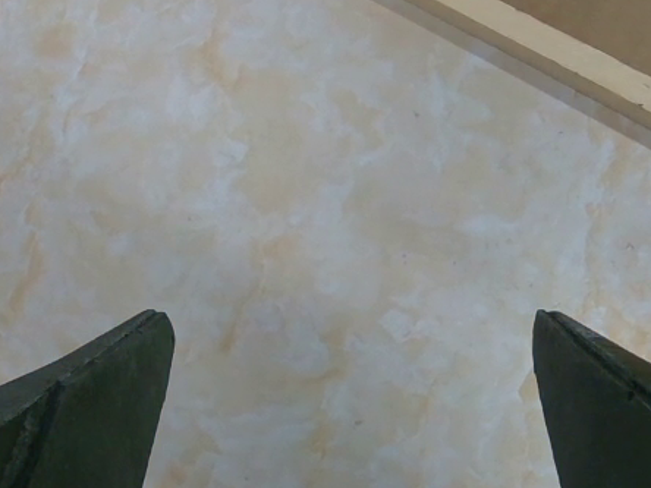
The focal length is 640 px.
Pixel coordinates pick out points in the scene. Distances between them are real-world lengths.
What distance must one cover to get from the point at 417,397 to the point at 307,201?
0.117 metres

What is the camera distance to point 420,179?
0.325m

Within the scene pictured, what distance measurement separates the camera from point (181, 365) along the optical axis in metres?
0.350

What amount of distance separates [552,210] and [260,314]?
15.9 centimetres

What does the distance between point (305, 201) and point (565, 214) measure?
133mm

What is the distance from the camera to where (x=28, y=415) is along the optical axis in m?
0.088

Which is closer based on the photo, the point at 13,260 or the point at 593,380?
the point at 593,380

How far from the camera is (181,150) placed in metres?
0.361

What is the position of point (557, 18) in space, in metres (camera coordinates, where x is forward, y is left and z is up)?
(0.306, -0.114, 0.111)

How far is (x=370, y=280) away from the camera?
1.074 ft

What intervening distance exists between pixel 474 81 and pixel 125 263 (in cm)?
21.6

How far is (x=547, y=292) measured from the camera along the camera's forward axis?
30.5cm

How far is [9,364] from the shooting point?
376 mm

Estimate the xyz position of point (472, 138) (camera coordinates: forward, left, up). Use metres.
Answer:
(0.320, -0.075, 0.054)

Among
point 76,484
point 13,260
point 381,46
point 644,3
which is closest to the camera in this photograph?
point 76,484

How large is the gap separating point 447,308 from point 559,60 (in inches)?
5.15

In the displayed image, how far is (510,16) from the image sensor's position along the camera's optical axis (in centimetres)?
30.4

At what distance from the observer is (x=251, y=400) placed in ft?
1.107

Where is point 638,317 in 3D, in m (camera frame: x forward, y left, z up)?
(0.294, -0.149, -0.035)

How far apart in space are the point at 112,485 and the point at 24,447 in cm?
3.4

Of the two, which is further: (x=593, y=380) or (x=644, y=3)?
(x=644, y=3)

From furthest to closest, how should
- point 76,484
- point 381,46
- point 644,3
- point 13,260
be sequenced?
1. point 13,260
2. point 381,46
3. point 644,3
4. point 76,484

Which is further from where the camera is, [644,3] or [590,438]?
[644,3]
